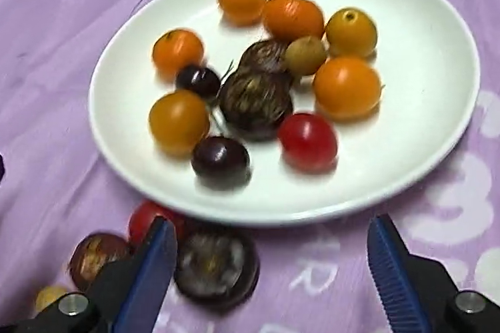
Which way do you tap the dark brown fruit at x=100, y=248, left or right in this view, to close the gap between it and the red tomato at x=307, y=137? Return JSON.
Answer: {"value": "right"}
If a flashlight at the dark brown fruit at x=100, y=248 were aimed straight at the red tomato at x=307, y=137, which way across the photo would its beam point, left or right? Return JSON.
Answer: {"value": "right"}
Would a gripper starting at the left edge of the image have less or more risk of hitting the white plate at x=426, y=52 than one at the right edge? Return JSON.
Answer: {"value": "less"}
